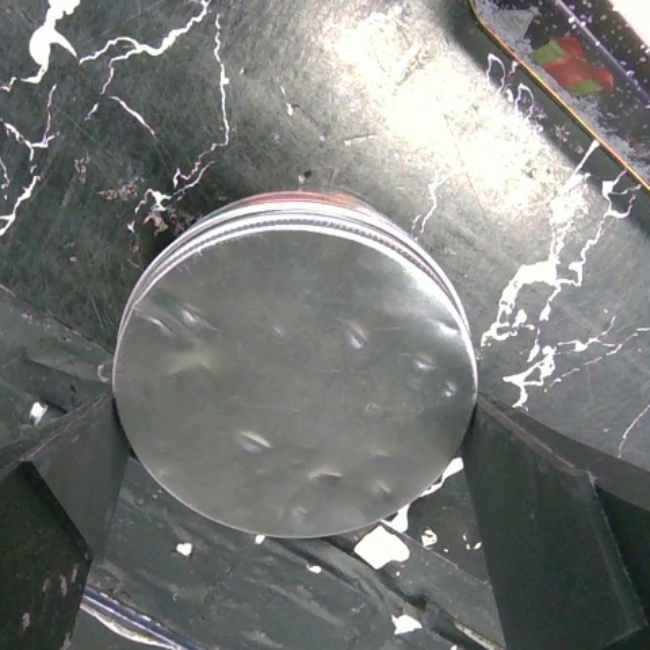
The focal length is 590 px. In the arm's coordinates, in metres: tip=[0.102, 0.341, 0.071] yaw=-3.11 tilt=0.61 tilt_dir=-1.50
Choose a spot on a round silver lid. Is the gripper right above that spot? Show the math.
Round silver lid: pixel (295, 369)
Spot straight below the gripper: (295, 406)
Gap right in the image ≈ 0.001 m
Gap up in the image ≈ 0.016 m
Image right, in the arm's axes = (cos(yaw), sin(yaw)) = (cos(-3.11), sin(-3.11)) = (-1.000, -0.032)
Image up, in the arm's axes = (-sin(yaw), cos(yaw)) = (0.032, -1.000)
Move = gap right × image right + gap up × image up = 0.001 × (-1.000, -0.032) + 0.016 × (0.032, -1.000) = (0.000, -0.016) m
Target = tip + move = (0.102, 0.341) + (0.000, -0.016) = (0.102, 0.325) m
Distance to move = √(0.000² + (-0.016)²) = 0.016 m
Lined up (within 0.02 m)? 0.016 < 0.02, so yes
